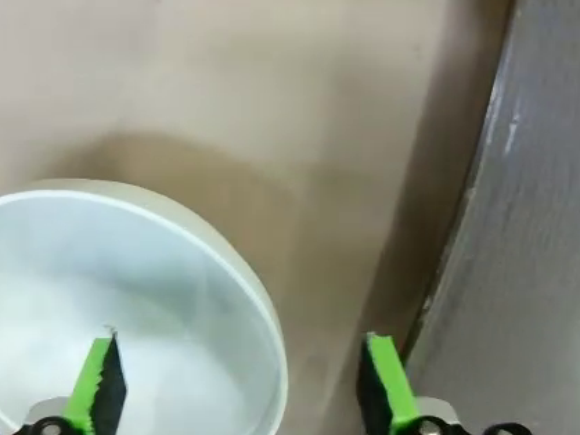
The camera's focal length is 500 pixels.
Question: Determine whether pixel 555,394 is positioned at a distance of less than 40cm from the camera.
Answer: yep

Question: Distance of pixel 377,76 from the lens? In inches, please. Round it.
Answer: approx. 6in

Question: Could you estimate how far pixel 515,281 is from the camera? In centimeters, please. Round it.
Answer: approx. 17cm

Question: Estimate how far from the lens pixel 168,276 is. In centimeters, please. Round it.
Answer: approx. 17cm

